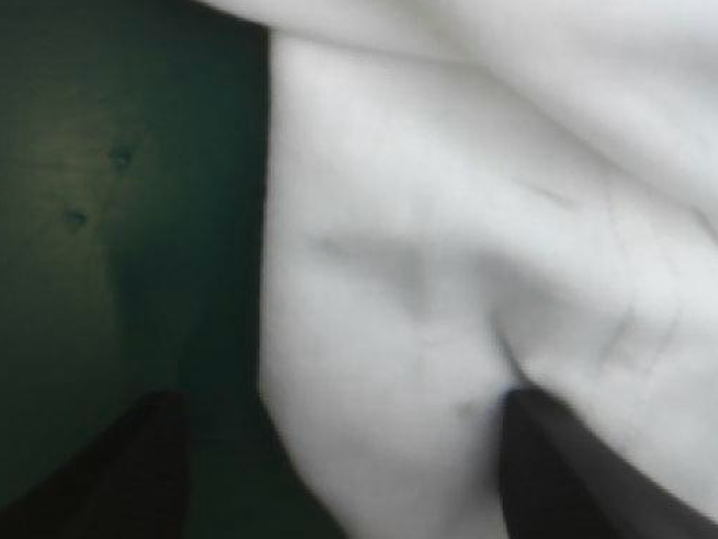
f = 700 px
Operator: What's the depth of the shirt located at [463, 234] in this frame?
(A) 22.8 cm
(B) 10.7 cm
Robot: (B) 10.7 cm
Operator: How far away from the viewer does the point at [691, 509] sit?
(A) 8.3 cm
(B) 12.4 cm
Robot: (A) 8.3 cm
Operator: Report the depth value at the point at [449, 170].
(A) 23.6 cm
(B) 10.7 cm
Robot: (B) 10.7 cm
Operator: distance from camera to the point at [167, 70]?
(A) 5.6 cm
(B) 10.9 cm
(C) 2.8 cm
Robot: (B) 10.9 cm
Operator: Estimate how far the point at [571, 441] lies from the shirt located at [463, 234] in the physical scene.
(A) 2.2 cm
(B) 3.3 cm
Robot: (B) 3.3 cm
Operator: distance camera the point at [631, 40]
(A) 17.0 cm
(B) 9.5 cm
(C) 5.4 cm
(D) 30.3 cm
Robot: (B) 9.5 cm
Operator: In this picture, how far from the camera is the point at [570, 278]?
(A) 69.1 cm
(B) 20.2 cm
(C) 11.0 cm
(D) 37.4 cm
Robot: (C) 11.0 cm
